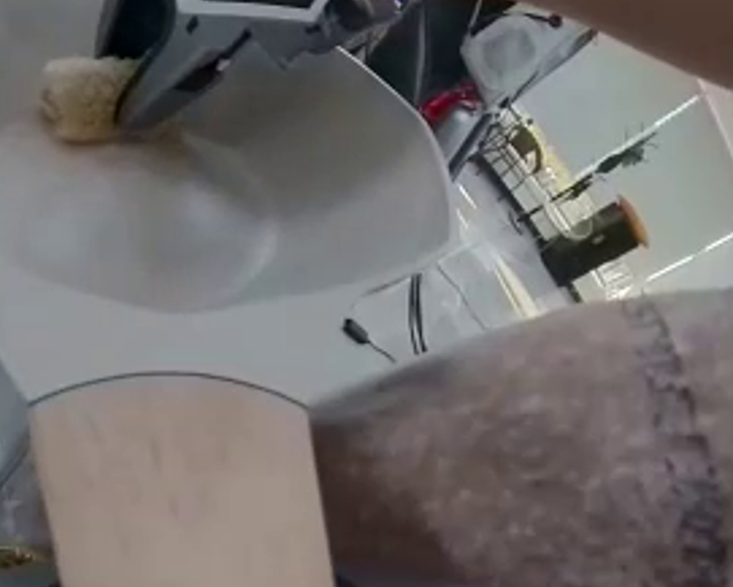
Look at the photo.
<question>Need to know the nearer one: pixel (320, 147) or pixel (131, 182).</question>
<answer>pixel (131, 182)</answer>
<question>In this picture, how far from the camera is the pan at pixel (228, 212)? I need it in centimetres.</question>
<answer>22.2 cm</answer>
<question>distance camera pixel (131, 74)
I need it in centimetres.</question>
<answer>20.8 cm</answer>
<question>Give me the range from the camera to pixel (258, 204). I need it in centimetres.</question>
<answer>23.6 cm</answer>
